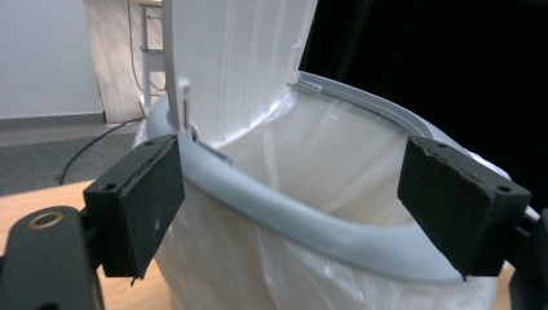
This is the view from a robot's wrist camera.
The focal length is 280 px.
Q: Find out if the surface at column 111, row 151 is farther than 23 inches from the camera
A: yes
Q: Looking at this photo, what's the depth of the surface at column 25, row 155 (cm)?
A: 126.1 centimeters
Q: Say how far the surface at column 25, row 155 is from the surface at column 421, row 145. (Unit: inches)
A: 65.3 inches
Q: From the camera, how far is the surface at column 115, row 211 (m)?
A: 0.067 meters
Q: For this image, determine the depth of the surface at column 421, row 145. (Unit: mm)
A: 94 millimeters
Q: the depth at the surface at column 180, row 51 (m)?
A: 0.127 meters
